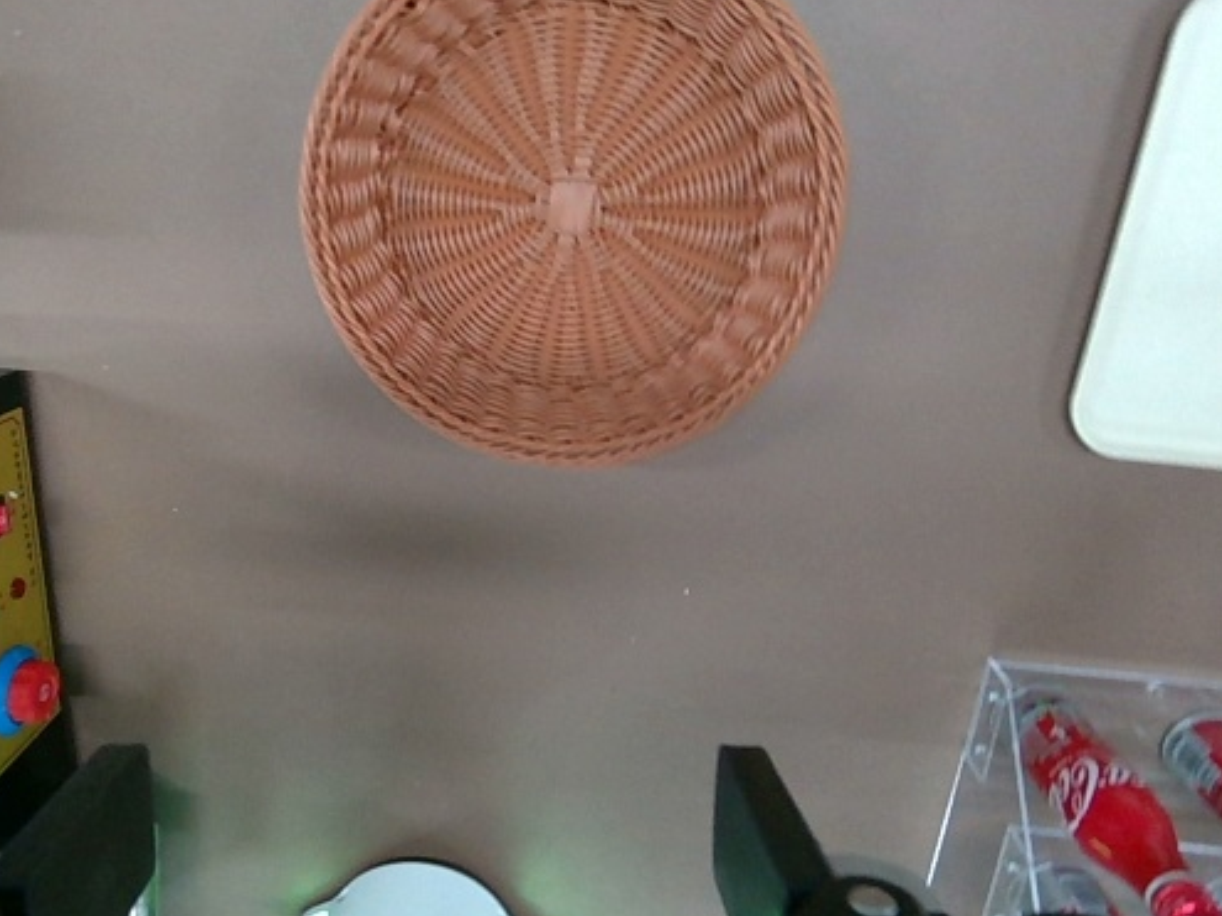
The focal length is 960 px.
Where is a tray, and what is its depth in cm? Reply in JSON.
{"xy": [1208, 248], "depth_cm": 53.9}
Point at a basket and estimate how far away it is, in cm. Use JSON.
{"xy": [571, 183], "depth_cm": 54.9}
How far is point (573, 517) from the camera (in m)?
0.62
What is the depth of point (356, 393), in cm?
61.3
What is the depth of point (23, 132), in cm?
58.2
